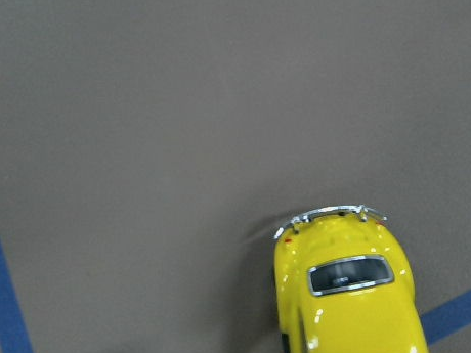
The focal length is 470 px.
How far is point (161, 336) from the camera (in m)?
0.170
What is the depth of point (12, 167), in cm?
18.8
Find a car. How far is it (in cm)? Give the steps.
Location: (342, 273)
Edge pixels: (276, 296), (413, 282)
Size in pixels = sqrt((413 - 276)^2 + (296 - 282)^2) = 138 px
True size: about 4.4 cm
Depth = focal length * true size / size in pixels = 470 * 4.4 / 138 = 15.0 cm
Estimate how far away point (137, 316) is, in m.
0.172
